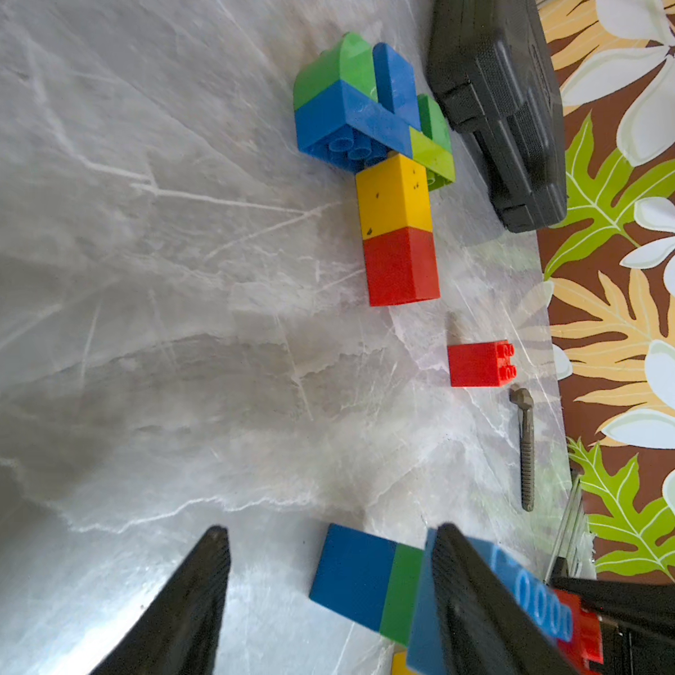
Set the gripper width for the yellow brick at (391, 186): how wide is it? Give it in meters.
0.042 m
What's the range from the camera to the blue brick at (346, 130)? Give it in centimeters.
19.0 cm
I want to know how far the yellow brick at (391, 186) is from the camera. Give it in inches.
8.5 in
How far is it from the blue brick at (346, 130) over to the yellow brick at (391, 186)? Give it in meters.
0.041 m
